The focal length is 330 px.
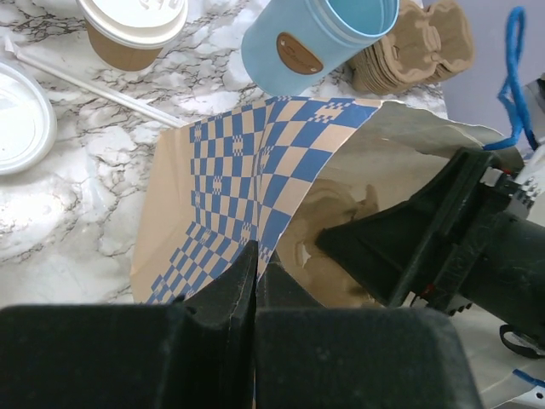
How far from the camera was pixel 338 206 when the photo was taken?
0.801 ft

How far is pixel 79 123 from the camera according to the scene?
0.324 meters

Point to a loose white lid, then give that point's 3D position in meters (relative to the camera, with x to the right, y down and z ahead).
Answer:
(19, 115), at (-0.209, -0.076, 0.269)

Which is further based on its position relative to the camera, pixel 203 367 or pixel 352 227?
pixel 352 227

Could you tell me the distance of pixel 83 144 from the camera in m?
0.323

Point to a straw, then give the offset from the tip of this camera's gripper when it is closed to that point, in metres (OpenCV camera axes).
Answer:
[102, 89], offset (-0.168, -0.139, 0.186)

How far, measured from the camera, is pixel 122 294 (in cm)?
33.0

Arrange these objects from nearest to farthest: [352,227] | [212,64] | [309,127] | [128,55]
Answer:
[309,127], [352,227], [128,55], [212,64]

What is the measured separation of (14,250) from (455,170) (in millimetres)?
352

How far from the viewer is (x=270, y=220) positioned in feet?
0.445

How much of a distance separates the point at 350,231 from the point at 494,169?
0.095m

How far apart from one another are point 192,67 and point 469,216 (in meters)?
0.331

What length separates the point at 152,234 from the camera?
0.994ft

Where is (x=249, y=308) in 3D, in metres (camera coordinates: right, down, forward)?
(-0.006, 0.024, 0.080)

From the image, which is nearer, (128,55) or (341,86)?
(128,55)

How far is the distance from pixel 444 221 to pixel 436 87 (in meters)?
0.523

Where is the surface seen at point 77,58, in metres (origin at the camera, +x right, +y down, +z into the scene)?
(-0.196, -0.149, 0.327)

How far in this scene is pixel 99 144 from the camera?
33.0 centimetres

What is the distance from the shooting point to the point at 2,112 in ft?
0.866
